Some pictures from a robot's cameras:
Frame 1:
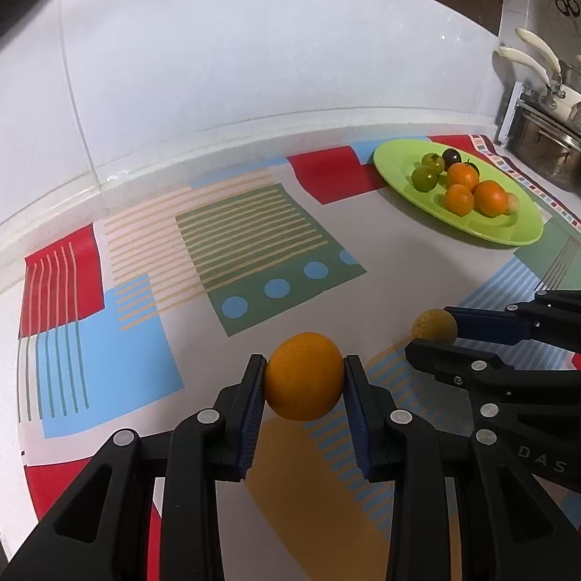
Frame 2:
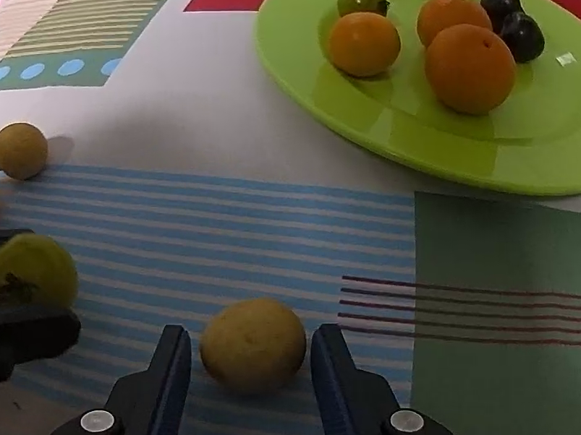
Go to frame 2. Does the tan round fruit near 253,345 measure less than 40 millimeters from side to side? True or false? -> True.
